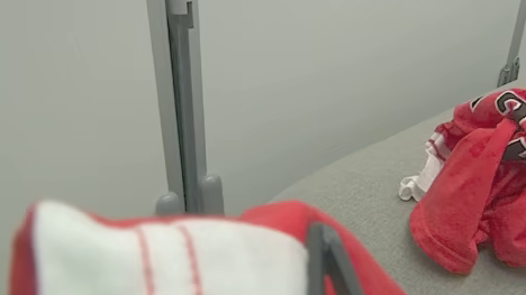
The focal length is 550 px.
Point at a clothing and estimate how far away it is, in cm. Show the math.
Location: (496, 183)
Endpoints: (487, 95), (495, 255)
Span in pixels = sqrt((495 - 487)^2 + (255 - 95)^2) = 160 px
Real span: about 14.1 cm
Distance from the camera = focal length * real span / span in pixels = 550 * 14.1 / 160 = 48.5 cm
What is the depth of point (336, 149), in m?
1.08
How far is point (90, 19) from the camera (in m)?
0.61
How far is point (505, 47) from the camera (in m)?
1.50
